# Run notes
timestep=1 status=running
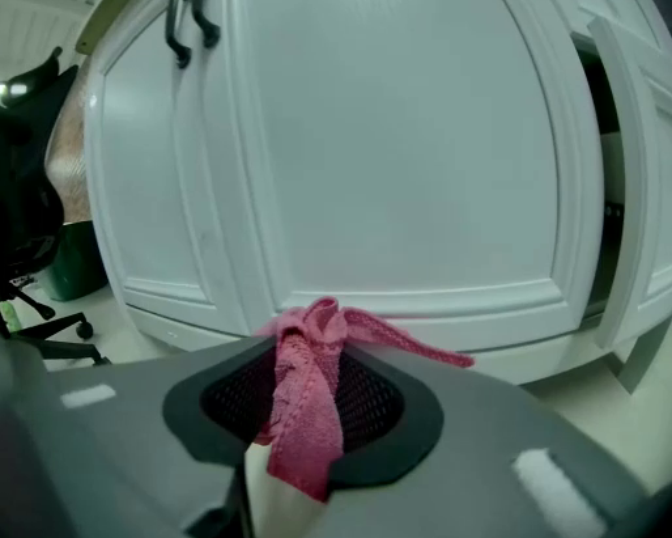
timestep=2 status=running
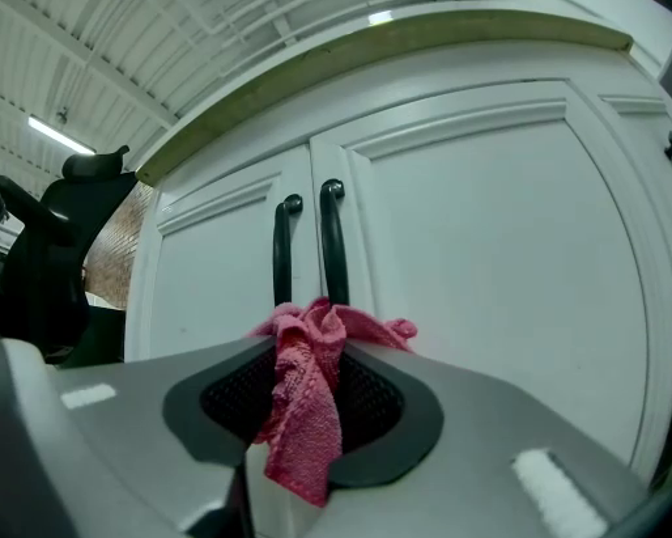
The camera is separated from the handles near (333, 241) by eleven centimetres.
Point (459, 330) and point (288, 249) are eleven centimetres apart.
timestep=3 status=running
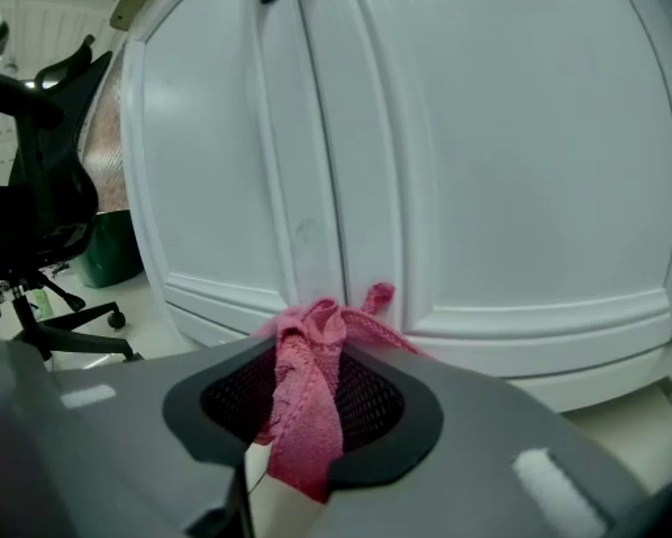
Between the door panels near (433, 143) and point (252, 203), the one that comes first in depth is the door panels near (433, 143).
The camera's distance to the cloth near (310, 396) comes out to nine centimetres.
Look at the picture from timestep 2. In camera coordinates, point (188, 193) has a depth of twenty-one centimetres.
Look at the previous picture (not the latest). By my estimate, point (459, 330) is ten centimetres from the camera.
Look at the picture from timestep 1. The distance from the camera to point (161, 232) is sixteen centimetres.
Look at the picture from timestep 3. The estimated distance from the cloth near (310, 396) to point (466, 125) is fourteen centimetres.
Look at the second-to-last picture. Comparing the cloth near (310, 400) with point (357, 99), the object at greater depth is point (357, 99).
